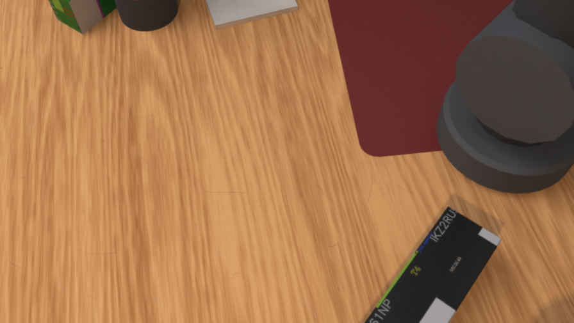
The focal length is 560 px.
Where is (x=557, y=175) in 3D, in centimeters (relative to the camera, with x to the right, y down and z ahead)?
(21.1, 1.1, 43.8)

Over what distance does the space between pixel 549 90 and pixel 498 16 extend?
67mm

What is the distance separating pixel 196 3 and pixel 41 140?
8.39 inches

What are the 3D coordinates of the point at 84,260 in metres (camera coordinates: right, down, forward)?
(-0.155, 0.076, 0.429)

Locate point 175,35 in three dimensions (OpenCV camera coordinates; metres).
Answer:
(-0.112, -0.126, 0.561)

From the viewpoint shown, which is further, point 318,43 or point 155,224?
point 318,43

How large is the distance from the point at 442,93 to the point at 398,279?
0.21 metres

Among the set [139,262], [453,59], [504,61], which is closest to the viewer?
[504,61]

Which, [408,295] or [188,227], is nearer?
[408,295]

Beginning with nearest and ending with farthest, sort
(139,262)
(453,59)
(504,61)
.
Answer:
(504,61)
(139,262)
(453,59)

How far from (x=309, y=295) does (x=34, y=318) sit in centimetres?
20.0

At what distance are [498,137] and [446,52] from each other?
0.14 metres

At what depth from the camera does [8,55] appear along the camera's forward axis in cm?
55.0

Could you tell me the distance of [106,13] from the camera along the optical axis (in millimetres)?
576

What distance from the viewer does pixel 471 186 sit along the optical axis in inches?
18.09

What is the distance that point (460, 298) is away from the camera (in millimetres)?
369

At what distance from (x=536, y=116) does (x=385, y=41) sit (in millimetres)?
207

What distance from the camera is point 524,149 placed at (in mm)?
436

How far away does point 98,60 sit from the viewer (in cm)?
54.4

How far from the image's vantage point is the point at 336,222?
1.454ft

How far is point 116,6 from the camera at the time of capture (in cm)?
58.3

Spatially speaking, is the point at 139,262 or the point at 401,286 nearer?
the point at 401,286

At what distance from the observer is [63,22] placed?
1.872 ft
